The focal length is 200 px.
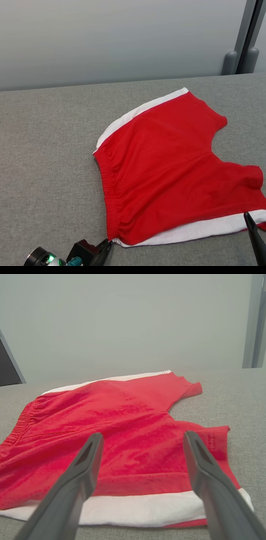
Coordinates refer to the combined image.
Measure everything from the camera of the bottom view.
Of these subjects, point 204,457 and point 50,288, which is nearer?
point 204,457

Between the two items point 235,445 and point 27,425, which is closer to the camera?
point 235,445

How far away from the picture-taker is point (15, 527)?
0.192 m

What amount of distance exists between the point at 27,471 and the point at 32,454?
20mm

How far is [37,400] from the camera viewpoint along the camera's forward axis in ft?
1.126

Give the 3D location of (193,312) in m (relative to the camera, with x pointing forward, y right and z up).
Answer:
(0.642, 0.191, 0.299)

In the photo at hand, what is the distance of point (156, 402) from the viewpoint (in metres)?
0.316

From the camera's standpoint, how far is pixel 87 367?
83.1 centimetres

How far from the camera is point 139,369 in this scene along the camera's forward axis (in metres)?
0.780

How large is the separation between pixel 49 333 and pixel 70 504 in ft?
2.784

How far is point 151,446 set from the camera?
0.227 meters

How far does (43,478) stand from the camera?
0.722 ft

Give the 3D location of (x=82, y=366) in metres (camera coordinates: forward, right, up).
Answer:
(0.833, -0.204, 0.165)

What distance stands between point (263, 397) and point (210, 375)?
131 mm

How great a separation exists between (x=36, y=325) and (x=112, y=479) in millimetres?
791

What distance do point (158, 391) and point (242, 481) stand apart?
0.676ft

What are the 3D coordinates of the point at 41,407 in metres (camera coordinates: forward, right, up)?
(0.329, -0.148, -0.002)

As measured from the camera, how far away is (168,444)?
212mm

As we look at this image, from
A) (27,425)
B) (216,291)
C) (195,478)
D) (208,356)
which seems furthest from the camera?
(208,356)

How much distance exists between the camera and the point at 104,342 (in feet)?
2.500

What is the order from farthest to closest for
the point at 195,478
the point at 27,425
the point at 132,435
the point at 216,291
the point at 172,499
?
the point at 216,291 → the point at 27,425 → the point at 132,435 → the point at 172,499 → the point at 195,478

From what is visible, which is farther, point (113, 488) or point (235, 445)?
point (235, 445)

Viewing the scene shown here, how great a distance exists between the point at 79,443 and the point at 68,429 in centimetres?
3.9
